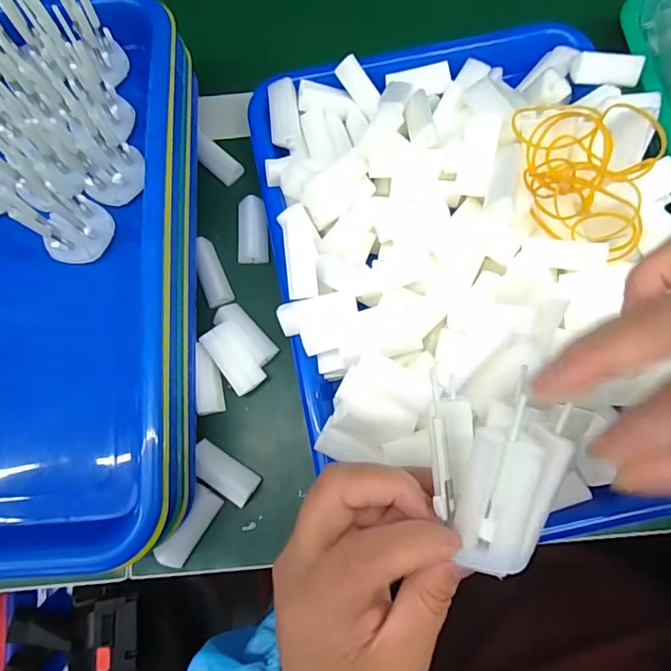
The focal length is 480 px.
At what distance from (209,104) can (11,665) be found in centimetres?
63.7

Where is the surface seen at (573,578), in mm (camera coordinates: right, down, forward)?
(169, 172, 339)

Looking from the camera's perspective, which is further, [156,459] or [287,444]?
[287,444]

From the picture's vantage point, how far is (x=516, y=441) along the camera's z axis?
0.160 metres

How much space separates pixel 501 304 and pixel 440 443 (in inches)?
4.83

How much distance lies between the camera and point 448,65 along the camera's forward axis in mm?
342

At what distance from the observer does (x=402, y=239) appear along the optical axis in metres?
0.314

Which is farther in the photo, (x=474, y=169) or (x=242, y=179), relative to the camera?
(x=242, y=179)

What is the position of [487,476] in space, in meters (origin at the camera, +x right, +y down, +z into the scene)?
(0.052, 0.049, 0.164)

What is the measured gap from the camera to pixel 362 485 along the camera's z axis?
0.607 ft

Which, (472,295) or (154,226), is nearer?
(154,226)

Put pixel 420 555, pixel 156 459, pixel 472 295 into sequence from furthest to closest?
pixel 472 295 → pixel 156 459 → pixel 420 555

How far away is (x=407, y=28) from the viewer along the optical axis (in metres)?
0.841

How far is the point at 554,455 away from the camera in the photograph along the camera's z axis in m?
0.158

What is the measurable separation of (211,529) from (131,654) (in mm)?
355

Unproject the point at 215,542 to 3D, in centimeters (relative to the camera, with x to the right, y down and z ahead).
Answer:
(-7.4, 12.7, 29.4)

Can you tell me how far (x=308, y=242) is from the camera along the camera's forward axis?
0.294 meters

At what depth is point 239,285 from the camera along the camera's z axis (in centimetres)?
33.2

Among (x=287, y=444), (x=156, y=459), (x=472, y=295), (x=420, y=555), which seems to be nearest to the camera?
(x=420, y=555)

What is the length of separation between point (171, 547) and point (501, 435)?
213mm

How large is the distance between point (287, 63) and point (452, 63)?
0.644 meters

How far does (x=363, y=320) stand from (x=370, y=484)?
0.115 m

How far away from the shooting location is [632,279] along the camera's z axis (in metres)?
0.177
